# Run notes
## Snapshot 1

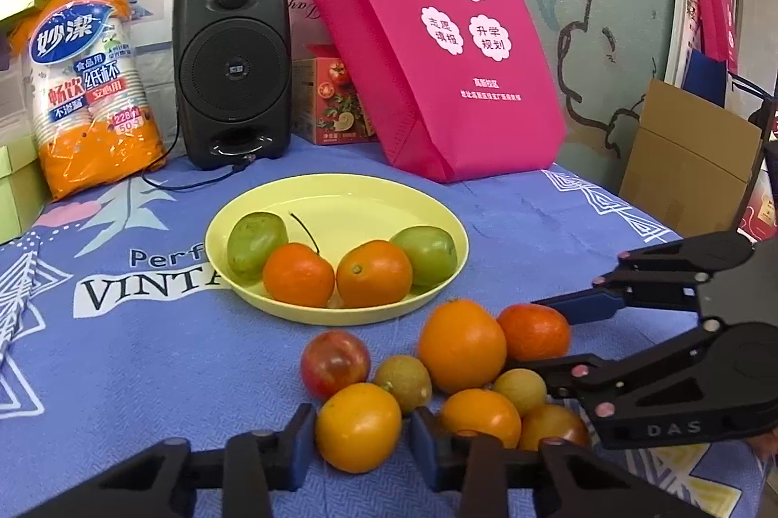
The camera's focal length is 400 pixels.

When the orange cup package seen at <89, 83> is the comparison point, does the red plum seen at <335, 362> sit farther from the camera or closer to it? Closer.
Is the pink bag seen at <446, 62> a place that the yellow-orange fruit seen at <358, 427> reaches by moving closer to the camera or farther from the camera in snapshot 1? Farther.
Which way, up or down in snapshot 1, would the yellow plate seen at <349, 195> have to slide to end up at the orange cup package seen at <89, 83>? Up.
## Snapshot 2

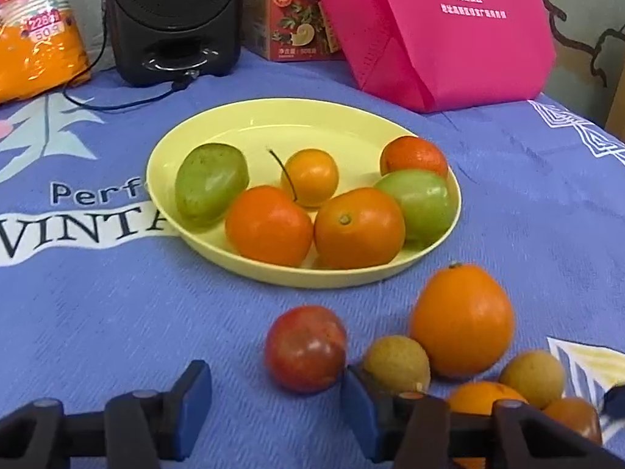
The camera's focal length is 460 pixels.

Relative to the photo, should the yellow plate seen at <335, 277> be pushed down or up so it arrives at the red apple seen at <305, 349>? Down.
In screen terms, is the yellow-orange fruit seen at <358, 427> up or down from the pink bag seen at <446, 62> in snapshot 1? Down.
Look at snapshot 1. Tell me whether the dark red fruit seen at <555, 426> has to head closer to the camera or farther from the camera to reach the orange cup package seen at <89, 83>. Farther.
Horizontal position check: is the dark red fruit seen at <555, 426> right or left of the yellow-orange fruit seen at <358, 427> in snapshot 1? Right.
